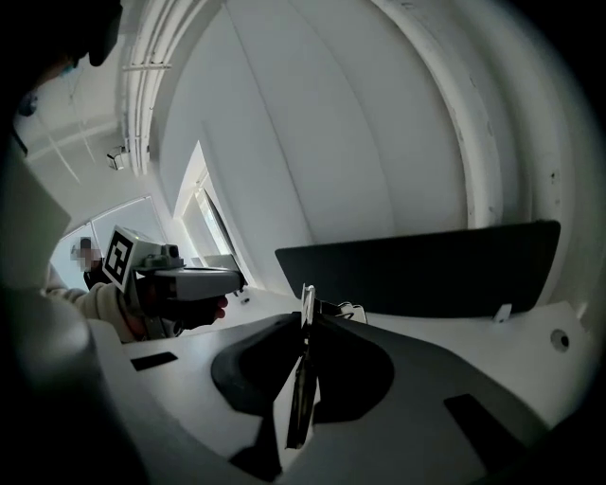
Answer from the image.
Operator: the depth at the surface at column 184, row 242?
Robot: 2120 millimetres.
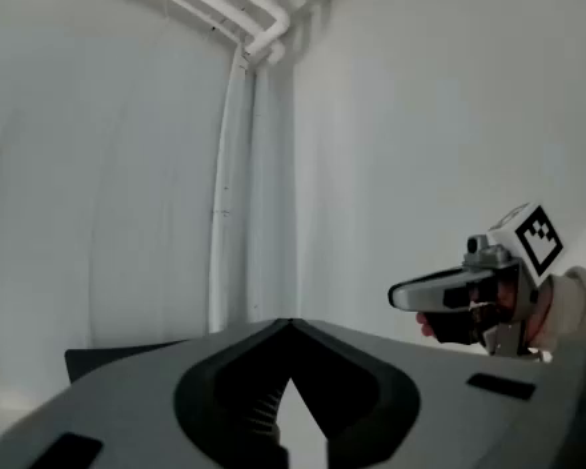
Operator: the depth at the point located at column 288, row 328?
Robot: 101 millimetres.
